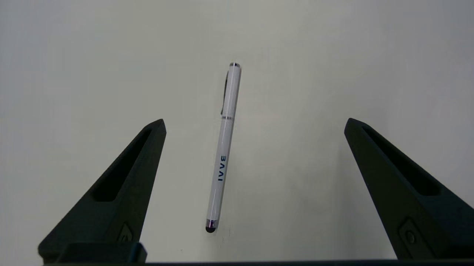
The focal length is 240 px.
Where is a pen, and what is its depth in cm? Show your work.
Pixel: (223, 147)
Edges: (211, 232), (235, 62)
Apparent size = sqrt((235 - 211)^2 + (232 - 62)^2) = 172 px
Real size: about 14.2 cm
Distance from the camera = focal length * real size / apparent size = 240 * 14.2 / 172 = 19.8 cm
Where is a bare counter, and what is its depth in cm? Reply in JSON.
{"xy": [73, 55], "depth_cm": 24.5}
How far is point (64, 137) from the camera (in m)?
0.235
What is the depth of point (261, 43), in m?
0.208
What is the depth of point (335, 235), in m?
0.179
